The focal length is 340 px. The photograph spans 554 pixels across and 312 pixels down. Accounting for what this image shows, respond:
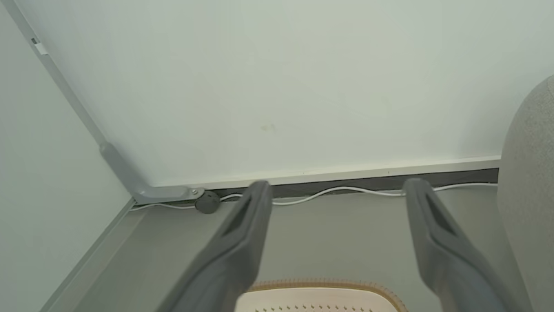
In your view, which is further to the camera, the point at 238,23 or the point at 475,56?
the point at 238,23

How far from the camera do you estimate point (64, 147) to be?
0.751m

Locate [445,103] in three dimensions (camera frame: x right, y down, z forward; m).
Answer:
(0.310, -0.097, 0.595)

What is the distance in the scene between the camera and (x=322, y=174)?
75.4cm

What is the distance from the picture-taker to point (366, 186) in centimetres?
73.6

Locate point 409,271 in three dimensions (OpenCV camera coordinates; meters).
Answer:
(0.224, 0.196, 0.550)

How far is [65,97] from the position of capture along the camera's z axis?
0.767 metres

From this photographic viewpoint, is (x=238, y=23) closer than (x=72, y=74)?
Yes

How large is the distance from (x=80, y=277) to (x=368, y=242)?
59.6cm

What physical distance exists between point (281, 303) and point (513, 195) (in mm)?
355

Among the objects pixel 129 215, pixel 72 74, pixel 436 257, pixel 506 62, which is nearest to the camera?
pixel 436 257

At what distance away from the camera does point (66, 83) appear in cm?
76.7

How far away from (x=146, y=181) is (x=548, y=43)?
2.948 feet

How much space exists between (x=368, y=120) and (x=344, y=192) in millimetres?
188

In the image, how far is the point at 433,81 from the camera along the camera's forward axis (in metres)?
0.579

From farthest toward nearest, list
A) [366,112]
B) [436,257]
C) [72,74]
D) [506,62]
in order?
[72,74]
[366,112]
[506,62]
[436,257]

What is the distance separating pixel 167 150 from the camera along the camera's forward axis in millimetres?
833

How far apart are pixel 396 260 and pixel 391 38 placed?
384 mm

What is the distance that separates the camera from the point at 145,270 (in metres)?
0.765

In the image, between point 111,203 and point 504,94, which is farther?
point 111,203

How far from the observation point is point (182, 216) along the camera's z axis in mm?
882

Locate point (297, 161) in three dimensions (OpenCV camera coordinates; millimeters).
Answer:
(47, 13, 763)

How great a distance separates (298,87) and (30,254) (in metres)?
0.574
